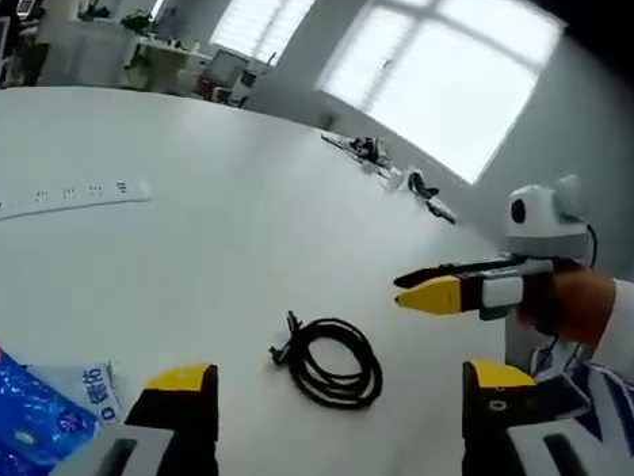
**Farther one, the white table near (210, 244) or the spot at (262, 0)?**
The spot at (262, 0)

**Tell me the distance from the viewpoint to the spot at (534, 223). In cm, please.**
19.3 cm

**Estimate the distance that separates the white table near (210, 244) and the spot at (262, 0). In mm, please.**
4021 mm

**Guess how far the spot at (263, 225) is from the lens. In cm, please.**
44.0 cm

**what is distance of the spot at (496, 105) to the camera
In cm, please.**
169.3 cm

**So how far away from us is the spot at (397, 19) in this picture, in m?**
1.971 m

